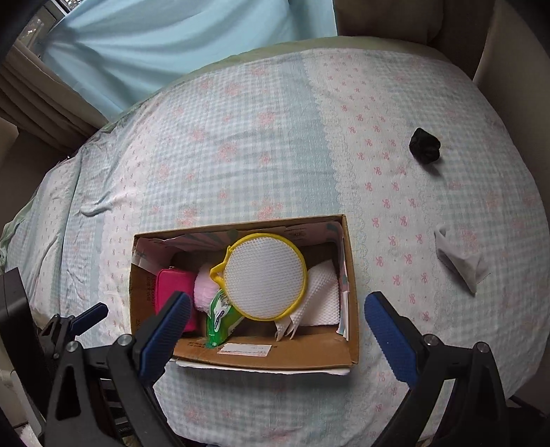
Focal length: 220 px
Checking: how far is the bed at (258, 152) from my camera right now? -> Roughly 403 millimetres.
what's the real distance the black scrunchie at (425, 145) to point (177, 212) -> Roughly 486 millimetres.
I'm wondering how far the bed at (258, 152) is from point (239, 216). -> Roughly 133 millimetres.
Work out how far the black scrunchie at (425, 145) is from the camera's viewpoint. -> Roughly 287 millimetres.
is point (416, 236) further away than 210 millimetres from cam
(Y/N) -> Y.
